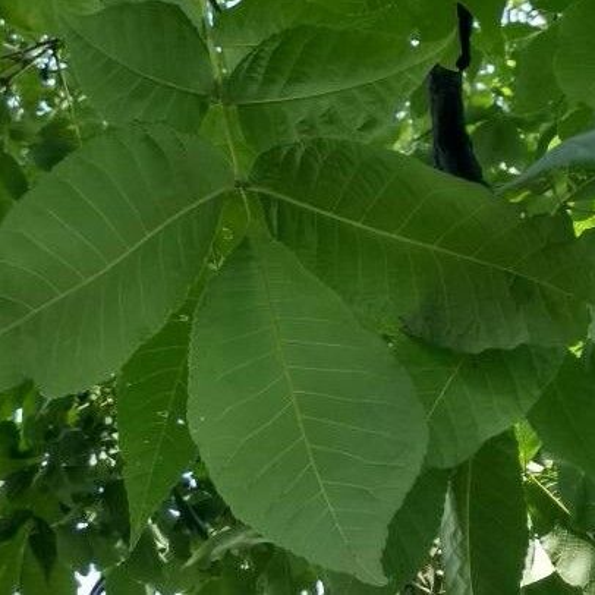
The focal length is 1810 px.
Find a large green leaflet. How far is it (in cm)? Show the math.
Position in the image: (301, 412)
Edges: (236, 251), (374, 582)
Span in pixels = sqrt((374 - 236)^2 + (582 - 251)^2) = 359 px
Real span ≈ 15.5 cm
Depth = focal length * real span / span in pixels = 1810 * 15.5 / 359 = 78.1 cm
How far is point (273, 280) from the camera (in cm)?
82.4
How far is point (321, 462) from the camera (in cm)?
77.3
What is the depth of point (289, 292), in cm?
81.7
